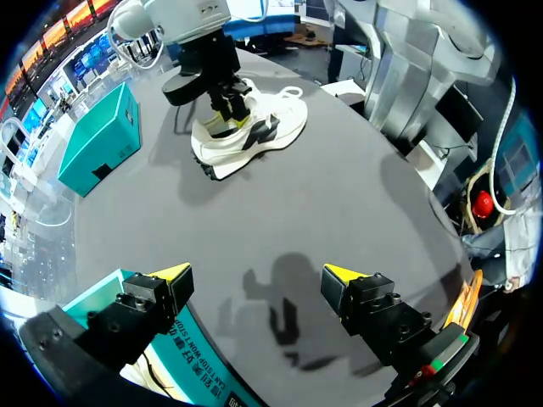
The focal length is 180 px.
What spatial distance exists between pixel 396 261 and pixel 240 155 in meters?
0.380

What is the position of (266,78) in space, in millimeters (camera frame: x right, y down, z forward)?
(7, -445, 538)

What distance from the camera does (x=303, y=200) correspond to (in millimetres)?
336

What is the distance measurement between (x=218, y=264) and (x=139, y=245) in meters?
0.193

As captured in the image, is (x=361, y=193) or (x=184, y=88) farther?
(x=361, y=193)

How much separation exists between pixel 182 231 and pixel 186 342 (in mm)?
211

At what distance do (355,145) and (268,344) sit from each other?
0.464 meters

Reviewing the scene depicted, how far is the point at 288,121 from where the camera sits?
14.06 inches

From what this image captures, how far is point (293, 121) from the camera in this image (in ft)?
1.192

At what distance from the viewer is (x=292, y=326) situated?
0.797 ft

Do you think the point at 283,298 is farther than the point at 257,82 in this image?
No

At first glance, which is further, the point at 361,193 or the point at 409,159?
the point at 409,159

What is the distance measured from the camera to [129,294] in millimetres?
61

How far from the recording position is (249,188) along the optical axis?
0.354 meters

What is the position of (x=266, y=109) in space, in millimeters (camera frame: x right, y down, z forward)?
(4, -181, 321)

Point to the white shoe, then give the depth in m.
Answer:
(255, 132), 0.319 m

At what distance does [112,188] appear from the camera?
1.260 feet

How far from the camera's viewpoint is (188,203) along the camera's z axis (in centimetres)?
34.9
